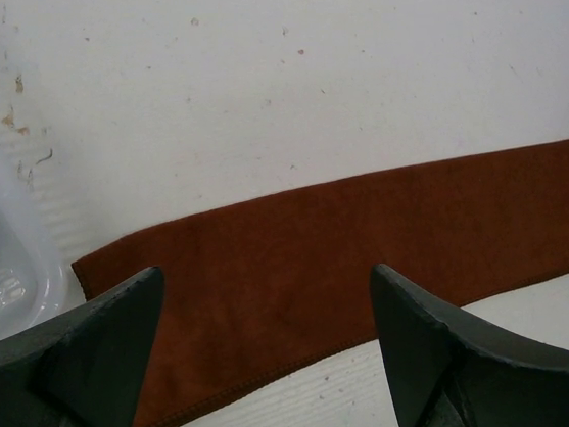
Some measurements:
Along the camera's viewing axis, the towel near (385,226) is 37cm out.
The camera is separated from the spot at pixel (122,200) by 33cm.
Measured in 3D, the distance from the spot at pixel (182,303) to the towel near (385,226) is 19cm.
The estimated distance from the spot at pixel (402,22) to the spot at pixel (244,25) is 19cm.
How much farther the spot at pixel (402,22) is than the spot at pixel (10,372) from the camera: 38cm.
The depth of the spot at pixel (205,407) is 30cm.
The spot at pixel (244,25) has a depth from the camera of 39cm.
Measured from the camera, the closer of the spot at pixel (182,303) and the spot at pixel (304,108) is the spot at pixel (182,303).
